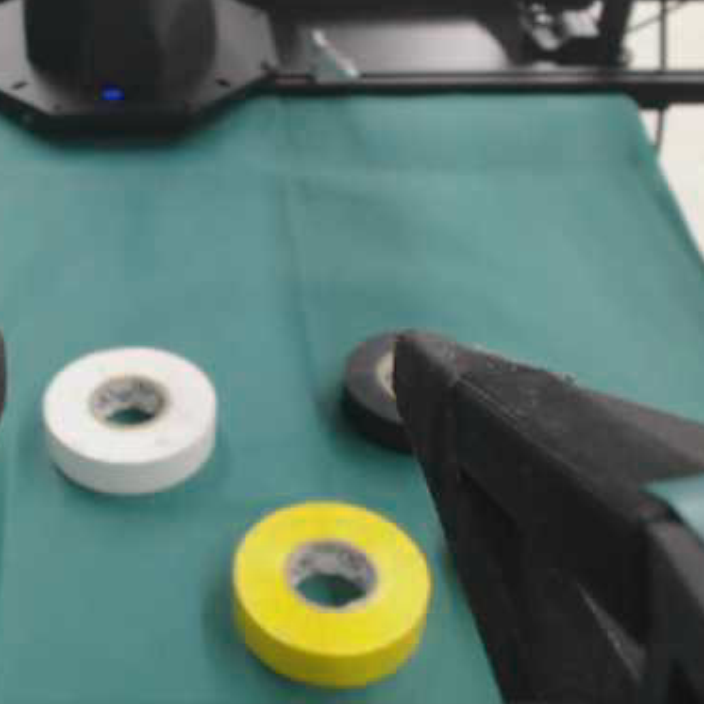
the white tape roll width, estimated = 74 millimetres
depth at the green woven cloth at pixel <510, 225> = 687 millimetres
est. distance the white tape roll at pixel <129, 414> to the green woven cloth at pixel <510, 225> = 267 millimetres
